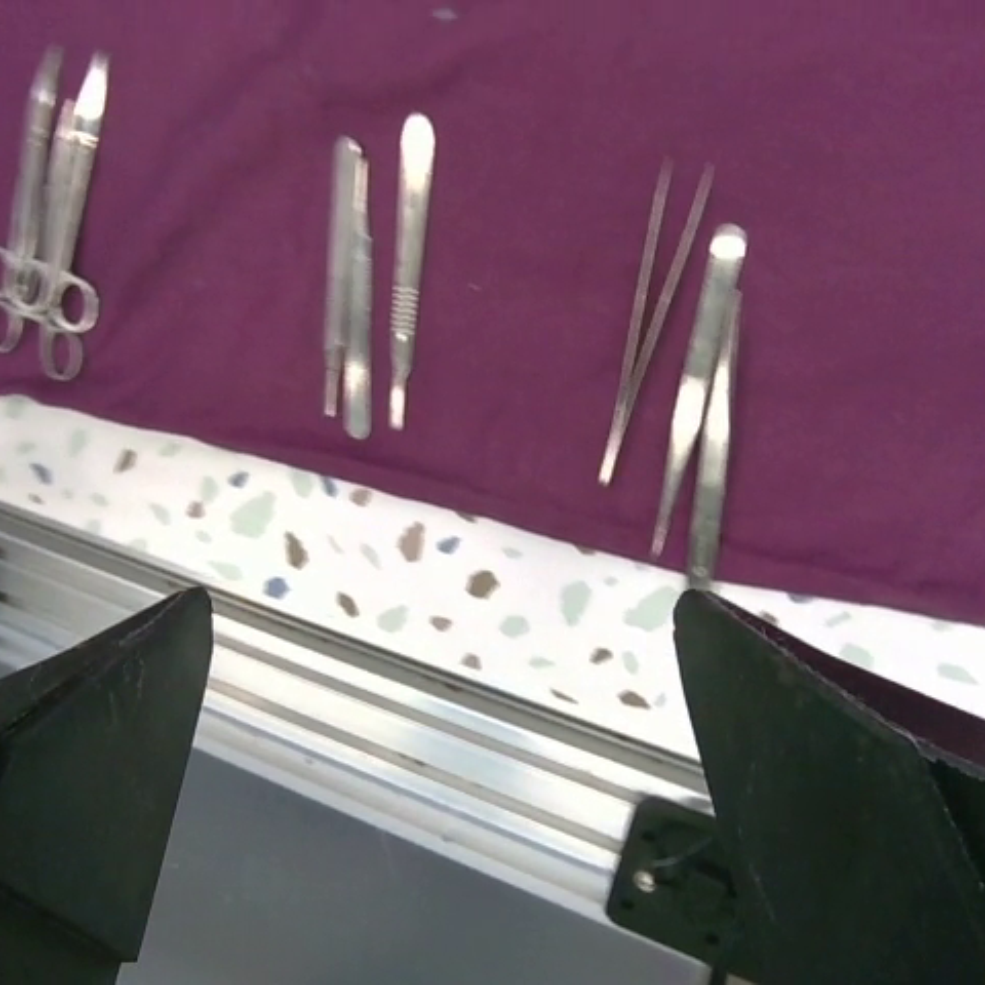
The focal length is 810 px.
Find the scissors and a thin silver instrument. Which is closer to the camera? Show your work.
Scissors: pixel (25, 278), depth: about 43.5 cm
Thin silver instrument: pixel (417, 134), depth: about 34.3 cm
Compare the depths: 34.3 < 43.5
Closer: thin silver instrument
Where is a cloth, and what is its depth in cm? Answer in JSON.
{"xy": [895, 144], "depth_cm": 28.2}
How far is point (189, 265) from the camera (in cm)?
39.8
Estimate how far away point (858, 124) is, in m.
0.28
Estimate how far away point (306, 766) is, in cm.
44.7
